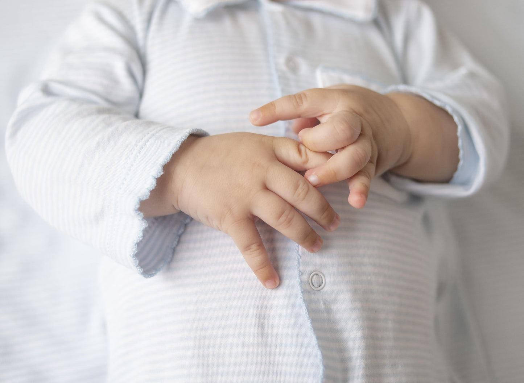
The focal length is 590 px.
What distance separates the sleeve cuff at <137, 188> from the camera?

30.2 centimetres

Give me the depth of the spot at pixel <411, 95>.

36.3 centimetres

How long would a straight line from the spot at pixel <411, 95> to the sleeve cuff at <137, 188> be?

17.6 centimetres

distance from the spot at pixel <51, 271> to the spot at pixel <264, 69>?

20.4 centimetres

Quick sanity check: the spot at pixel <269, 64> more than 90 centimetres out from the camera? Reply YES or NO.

NO

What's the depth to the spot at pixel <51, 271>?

41.2 centimetres

